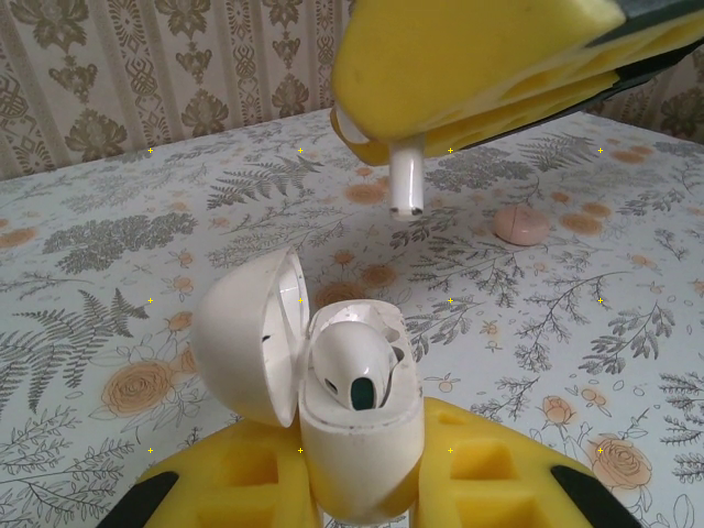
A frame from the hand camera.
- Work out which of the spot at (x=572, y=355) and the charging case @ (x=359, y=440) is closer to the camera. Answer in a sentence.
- Between the spot at (x=572, y=355) and the charging case @ (x=359, y=440), the one more in the foreground is the charging case @ (x=359, y=440).
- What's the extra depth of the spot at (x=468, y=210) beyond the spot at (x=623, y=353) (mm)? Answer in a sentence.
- From the camera, the spot at (x=468, y=210) is more distant than the spot at (x=623, y=353) by 153 mm.
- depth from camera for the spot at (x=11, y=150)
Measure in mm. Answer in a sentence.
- The distance from the camera to the spot at (x=11, y=150) is 478 mm.
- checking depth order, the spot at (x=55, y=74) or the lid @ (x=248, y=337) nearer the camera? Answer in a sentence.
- Of the spot at (x=55, y=74) and the lid @ (x=248, y=337), nearest the camera position is the lid @ (x=248, y=337).
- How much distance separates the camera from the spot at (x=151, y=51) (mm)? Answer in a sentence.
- The distance between the lens and the spot at (x=151, y=51) is 520 mm.
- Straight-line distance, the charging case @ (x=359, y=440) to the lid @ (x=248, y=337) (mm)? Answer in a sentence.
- Taking depth into account, the charging case @ (x=359, y=440) and the lid @ (x=248, y=337) are 21 mm apart.
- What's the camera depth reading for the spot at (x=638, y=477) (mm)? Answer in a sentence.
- The depth at the spot at (x=638, y=477) is 220 mm.
